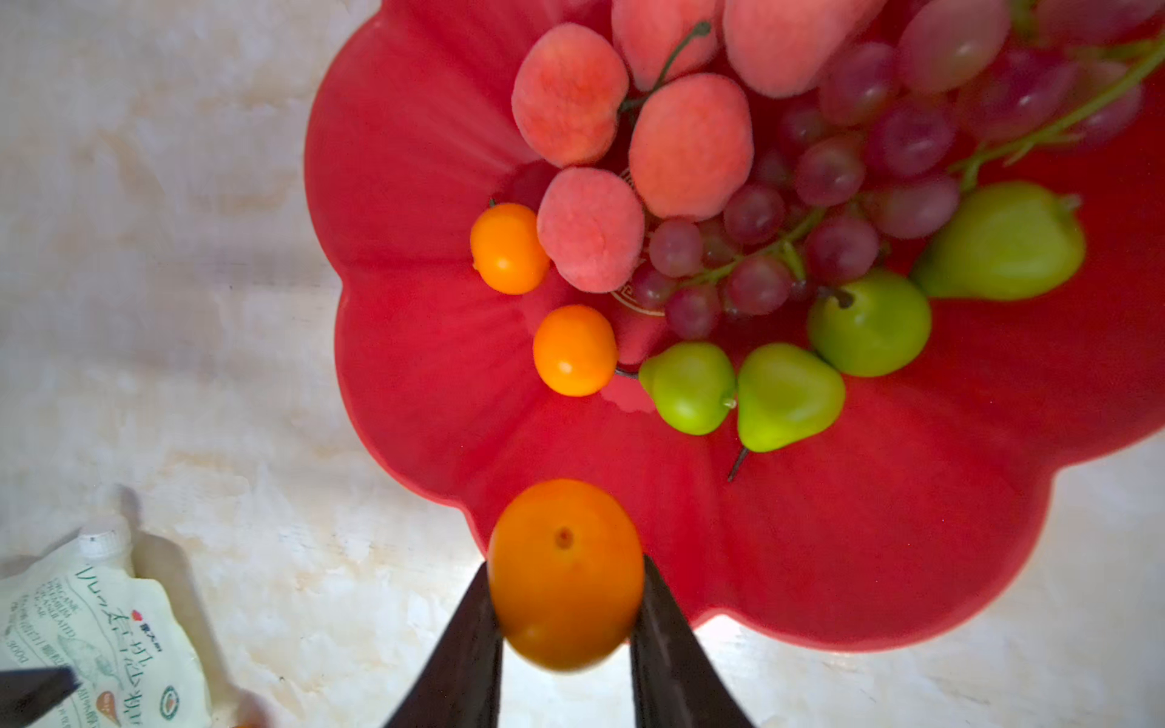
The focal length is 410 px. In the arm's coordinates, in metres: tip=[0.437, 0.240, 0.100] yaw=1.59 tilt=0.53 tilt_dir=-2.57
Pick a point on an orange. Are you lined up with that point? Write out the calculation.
Orange: pixel (564, 559)
Spot straight below the gripper: (562, 579)
Error right in the image ≈ 0.006 m
Error up in the image ≈ 0.015 m
Image right, in the arm's axes = (cos(yaw), sin(yaw)) = (cos(1.59), sin(1.59)) = (-0.019, 1.000)
Image up, in the arm's axes = (-sin(yaw), cos(yaw)) = (-1.000, -0.019)
Move = error right × image right + error up × image up = 0.006 × (-0.019, 1.000) + 0.015 × (-1.000, -0.019) = (-0.015, 0.006) m
Goal = tip + move = (0.437, 0.240) + (-0.015, 0.006) = (0.422, 0.246) m
Distance to move = √((-0.015)² + 0.006²) = 0.016 m
Lined up (within 0.02 m)? 0.016 < 0.02, so yes
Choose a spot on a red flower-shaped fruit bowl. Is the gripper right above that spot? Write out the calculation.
Red flower-shaped fruit bowl: pixel (867, 534)
Spot straight below the gripper: (562, 579)
Error right in the image ≈ 0.078 m
Error up in the image ≈ -0.001 m
Image right, in the arm's axes = (cos(yaw), sin(yaw)) = (cos(1.59), sin(1.59)) = (-0.019, 1.000)
Image up, in the arm's axes = (-sin(yaw), cos(yaw)) = (-1.000, -0.019)
Move = error right × image right + error up × image up = 0.078 × (-0.019, 1.000) + (-0.001) × (-1.000, -0.019) = (0.000, 0.078) m
Goal = tip + move = (0.437, 0.240) + (0.000, 0.078) = (0.437, 0.318) m
Distance to move = √(0.000² + 0.078²) = 0.078 m
Lined up (within 0.02 m)? 0.078 ≥ 0.02, so no
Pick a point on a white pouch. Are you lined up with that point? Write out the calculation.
White pouch: pixel (87, 617)
Spot straight below the gripper: (562, 579)
Error right in the image ≈ -0.355 m
Error up in the image ≈ -0.123 m
Image right, in the arm's axes = (cos(yaw), sin(yaw)) = (cos(1.59), sin(1.59)) = (-0.019, 1.000)
Image up, in the arm's axes = (-sin(yaw), cos(yaw)) = (-1.000, -0.019)
Move = error right × image right + error up × image up = -0.355 × (-0.019, 1.000) + (-0.123) × (-1.000, -0.019) = (0.130, -0.353) m
Goal = tip + move = (0.437, 0.240) + (0.130, -0.353) = (0.567, -0.113) m
Distance to move = √(0.130² + (-0.353)²) = 0.376 m
Lined up (within 0.02 m)? 0.376 ≥ 0.02, so no
